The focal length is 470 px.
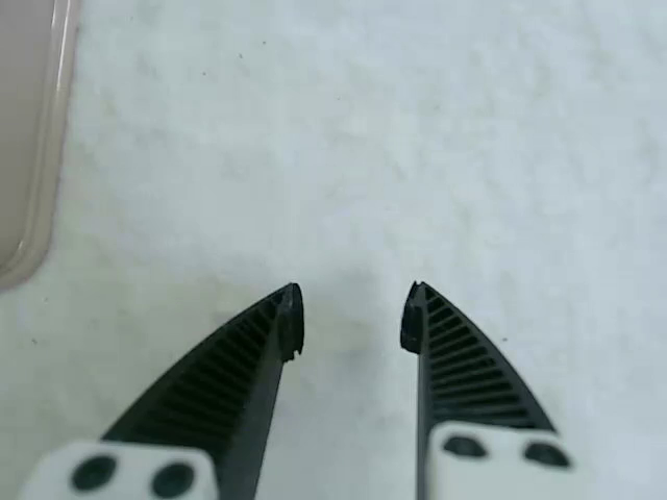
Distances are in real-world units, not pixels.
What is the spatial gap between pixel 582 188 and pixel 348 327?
0.121m

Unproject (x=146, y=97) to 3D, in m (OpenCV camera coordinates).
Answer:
(-0.083, -0.064, 0.198)

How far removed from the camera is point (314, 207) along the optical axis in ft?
0.653

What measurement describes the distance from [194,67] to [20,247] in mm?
99

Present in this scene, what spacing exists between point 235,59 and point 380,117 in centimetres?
6.7

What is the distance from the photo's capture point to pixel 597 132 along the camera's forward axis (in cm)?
21.3

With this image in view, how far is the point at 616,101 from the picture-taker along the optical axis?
21.5 cm

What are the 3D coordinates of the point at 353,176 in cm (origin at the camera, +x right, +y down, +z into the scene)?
(0.5, -3.2, 20.2)

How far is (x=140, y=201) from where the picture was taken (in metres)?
0.192

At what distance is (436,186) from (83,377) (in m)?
0.161

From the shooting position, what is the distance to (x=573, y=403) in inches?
7.81

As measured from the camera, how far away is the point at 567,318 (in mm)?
203

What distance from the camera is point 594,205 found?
0.209m

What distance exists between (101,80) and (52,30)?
0.080ft

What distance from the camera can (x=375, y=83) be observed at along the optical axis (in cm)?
20.7

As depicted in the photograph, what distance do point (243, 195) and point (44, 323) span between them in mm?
91

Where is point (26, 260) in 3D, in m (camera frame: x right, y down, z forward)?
(-0.118, 0.004, 0.175)

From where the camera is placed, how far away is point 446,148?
20.8cm
